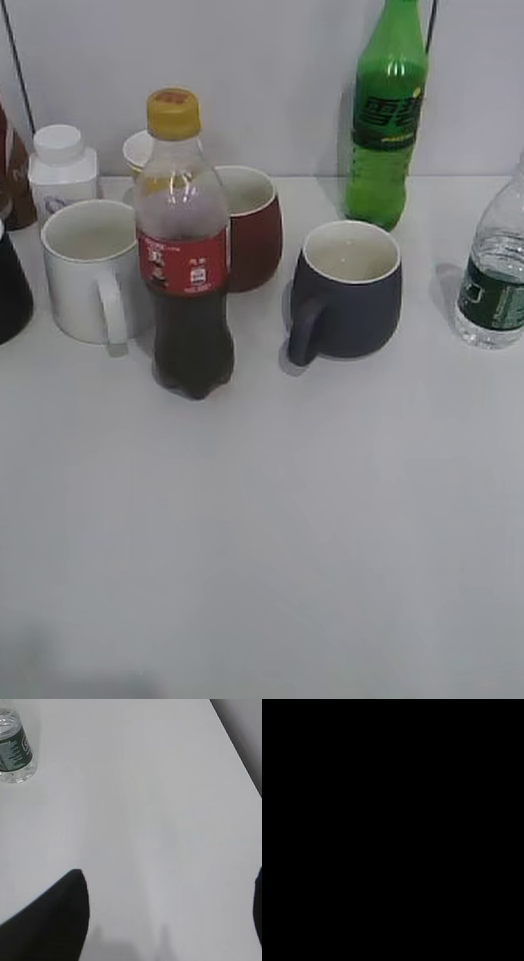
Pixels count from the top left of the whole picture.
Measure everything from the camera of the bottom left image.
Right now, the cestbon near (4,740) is 38 cm from the gripper tips.
